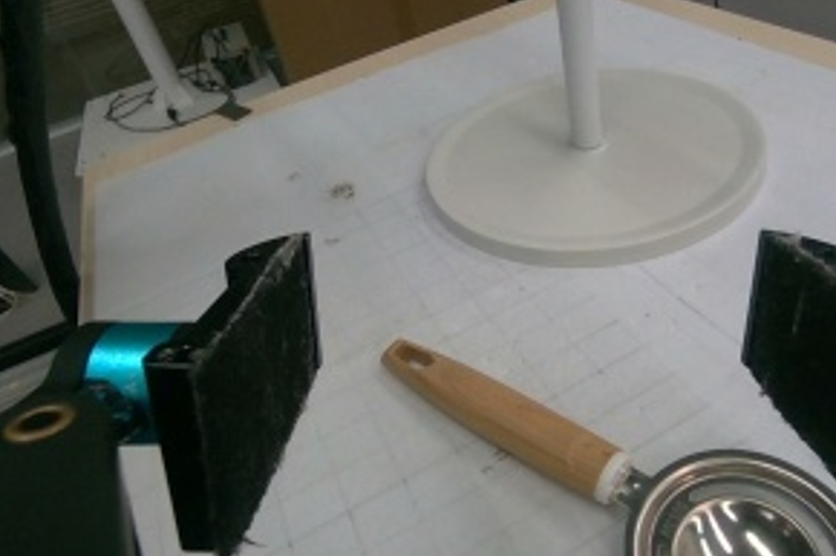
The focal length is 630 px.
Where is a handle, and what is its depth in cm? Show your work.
Pixel: (575, 456)
Endpoints: (491, 440), (518, 392)
Span in pixels = √((518 - 491)² + (440 - 392)²) = 55 px
Real span ≈ 2.1 cm
Distance = focal length · real span / span in pixels = 630 · 2.1 / 55 = 24.1 cm
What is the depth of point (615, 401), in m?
0.257
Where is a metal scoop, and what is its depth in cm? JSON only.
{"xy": [739, 528], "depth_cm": 19.8}
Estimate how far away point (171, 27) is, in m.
2.570
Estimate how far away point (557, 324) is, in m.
0.296
